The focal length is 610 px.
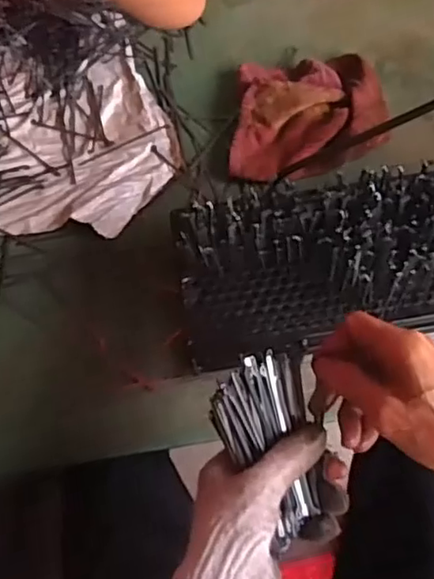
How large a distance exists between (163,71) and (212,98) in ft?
0.250

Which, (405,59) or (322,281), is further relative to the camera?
(405,59)

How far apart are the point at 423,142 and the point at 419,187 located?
0.656 ft

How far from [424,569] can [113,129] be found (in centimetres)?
55.2

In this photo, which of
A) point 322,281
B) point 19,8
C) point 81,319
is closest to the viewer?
point 322,281

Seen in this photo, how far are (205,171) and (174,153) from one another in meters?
0.041

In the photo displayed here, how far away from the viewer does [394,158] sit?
67.9 cm

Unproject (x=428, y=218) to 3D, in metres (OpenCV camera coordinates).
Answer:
(0.177, -0.061, 0.495)

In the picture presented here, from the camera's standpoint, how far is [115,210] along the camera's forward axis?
650 millimetres

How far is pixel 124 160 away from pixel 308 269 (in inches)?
10.74

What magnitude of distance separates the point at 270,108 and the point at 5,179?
30.7 cm

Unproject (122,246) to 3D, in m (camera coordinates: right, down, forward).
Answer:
(-0.098, -0.050, 0.646)

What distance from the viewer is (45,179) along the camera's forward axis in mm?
680

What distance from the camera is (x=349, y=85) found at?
2.208 feet

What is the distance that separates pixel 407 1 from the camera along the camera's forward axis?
748mm

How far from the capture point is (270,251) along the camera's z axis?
0.521 meters

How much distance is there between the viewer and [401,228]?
0.492 meters

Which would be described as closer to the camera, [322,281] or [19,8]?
[322,281]

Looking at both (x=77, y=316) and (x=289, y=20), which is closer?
(x=77, y=316)

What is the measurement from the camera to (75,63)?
0.741 m

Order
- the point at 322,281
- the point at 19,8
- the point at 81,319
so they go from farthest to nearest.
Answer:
the point at 19,8
the point at 81,319
the point at 322,281

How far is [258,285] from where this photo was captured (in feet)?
1.723

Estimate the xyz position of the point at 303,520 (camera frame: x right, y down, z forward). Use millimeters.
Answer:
(61, 154, 442)
